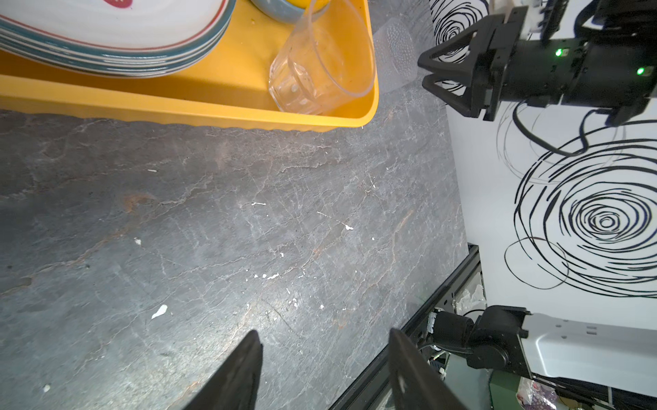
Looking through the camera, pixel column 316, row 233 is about 286 mm away.
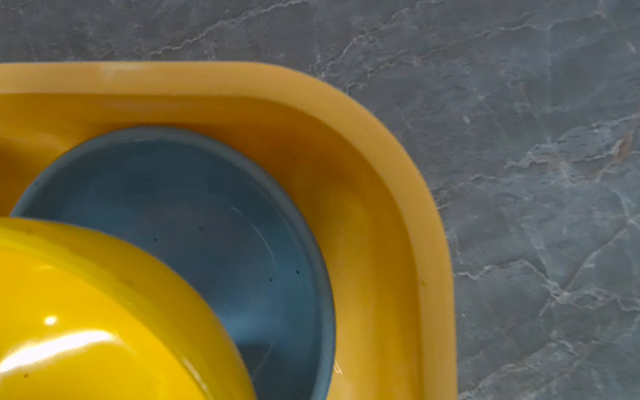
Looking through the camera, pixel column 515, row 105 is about 174 mm away.
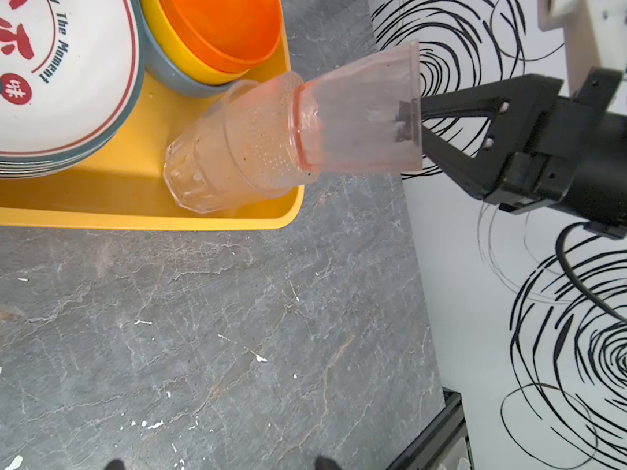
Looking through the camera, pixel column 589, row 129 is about 238 mm away.
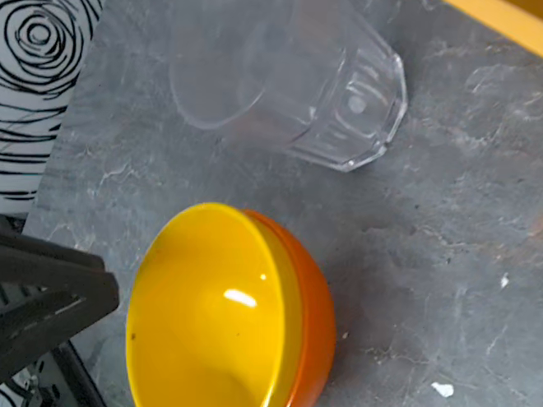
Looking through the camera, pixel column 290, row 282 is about 236 mm away.
